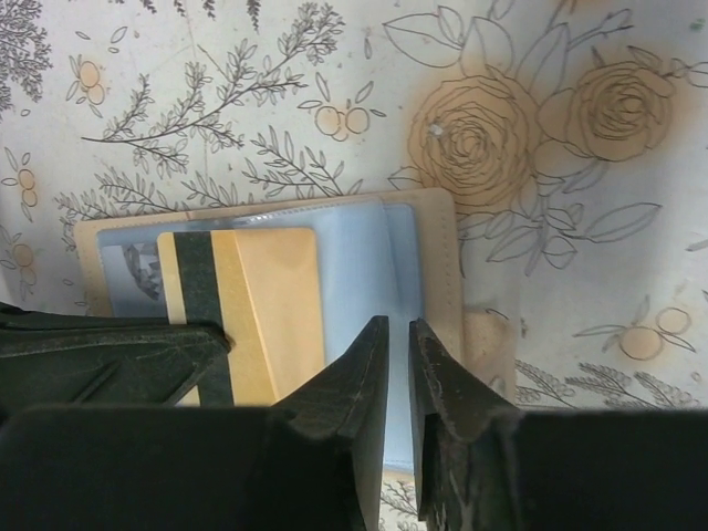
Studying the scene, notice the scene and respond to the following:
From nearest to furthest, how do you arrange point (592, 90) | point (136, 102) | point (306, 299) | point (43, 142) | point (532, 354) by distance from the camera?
point (592, 90) → point (532, 354) → point (306, 299) → point (136, 102) → point (43, 142)

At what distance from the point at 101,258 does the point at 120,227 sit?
0.019 meters

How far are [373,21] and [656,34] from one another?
79 millimetres

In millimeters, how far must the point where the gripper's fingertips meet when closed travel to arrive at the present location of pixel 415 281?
18

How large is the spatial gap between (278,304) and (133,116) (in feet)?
0.308

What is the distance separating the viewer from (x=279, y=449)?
42 millimetres

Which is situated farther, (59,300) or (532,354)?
(59,300)

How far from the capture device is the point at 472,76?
0.137 metres

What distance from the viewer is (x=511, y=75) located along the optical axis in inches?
5.23

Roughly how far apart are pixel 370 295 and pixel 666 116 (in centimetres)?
10.1

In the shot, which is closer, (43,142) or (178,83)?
(178,83)

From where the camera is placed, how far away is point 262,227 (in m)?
0.169

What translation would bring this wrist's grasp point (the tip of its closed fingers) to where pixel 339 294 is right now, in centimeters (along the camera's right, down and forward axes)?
(-1.9, -1.0, 1.6)

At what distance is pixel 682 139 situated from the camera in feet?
0.388

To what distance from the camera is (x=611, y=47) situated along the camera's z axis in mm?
121

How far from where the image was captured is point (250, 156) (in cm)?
17.4

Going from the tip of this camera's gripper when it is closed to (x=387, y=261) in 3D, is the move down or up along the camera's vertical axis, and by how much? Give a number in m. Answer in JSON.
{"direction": "up", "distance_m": 0.021}

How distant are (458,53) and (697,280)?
0.094 m

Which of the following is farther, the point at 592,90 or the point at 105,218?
the point at 105,218

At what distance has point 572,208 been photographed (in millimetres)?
133

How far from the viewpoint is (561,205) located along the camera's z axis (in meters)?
0.134

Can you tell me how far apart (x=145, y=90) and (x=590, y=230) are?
0.542ft

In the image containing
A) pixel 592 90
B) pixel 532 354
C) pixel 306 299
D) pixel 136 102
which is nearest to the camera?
pixel 592 90

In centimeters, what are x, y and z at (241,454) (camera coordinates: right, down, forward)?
(-0.9, 1.5, 3.8)

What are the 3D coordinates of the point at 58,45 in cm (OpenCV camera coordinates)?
(-11.6, -8.6, 20.0)

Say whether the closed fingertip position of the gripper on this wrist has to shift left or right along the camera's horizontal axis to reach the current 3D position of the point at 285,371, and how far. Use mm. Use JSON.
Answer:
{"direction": "left", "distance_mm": 38}

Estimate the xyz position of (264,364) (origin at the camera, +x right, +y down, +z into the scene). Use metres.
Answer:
(-0.032, 0.036, 0.176)
